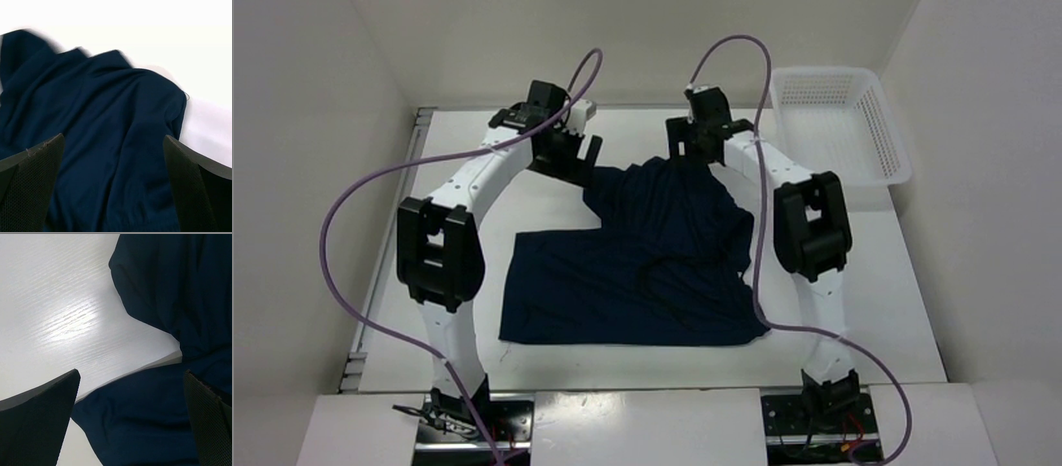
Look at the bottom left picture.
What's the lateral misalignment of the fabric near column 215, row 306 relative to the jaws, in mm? 101 millimeters right
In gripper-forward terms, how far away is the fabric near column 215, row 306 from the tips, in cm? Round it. Around 11 centimeters
